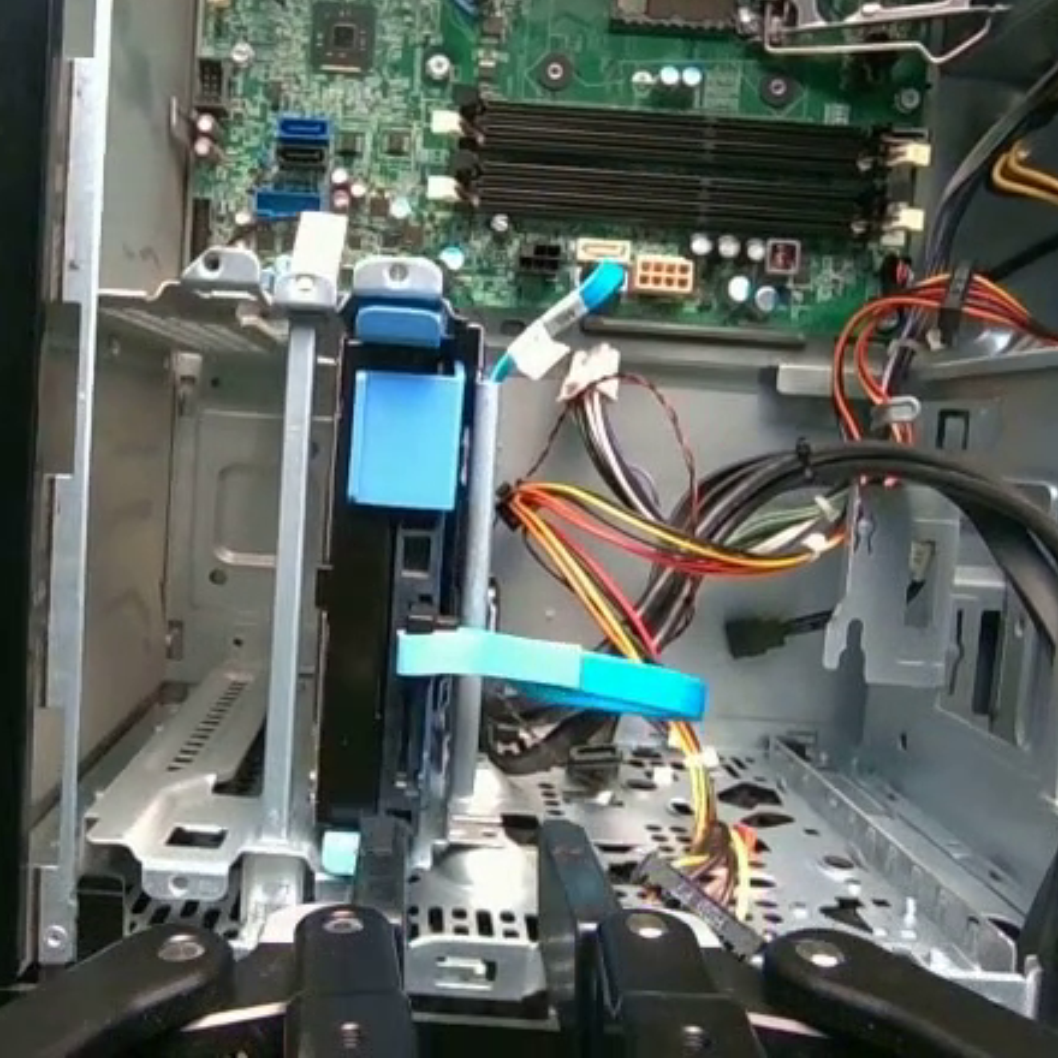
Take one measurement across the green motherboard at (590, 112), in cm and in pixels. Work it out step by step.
True span ~ 24.3 cm
Edge pixels: (196, 100), (917, 123)
Span in pixels = sqrt((917 - 196)**2 + (123 - 100)**2) = 721 px
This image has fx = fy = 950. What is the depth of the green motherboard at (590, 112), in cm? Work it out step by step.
Depth = focal length * true span / span in pixels = 950 * 24.3 / 721 = 32.0 cm
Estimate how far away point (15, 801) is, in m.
0.176
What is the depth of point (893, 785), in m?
0.316
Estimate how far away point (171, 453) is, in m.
0.342
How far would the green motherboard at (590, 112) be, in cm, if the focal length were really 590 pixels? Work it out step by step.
Depth = focal length * true span / span in pixels = 590 * 24.3 / 721 = 19.9 cm
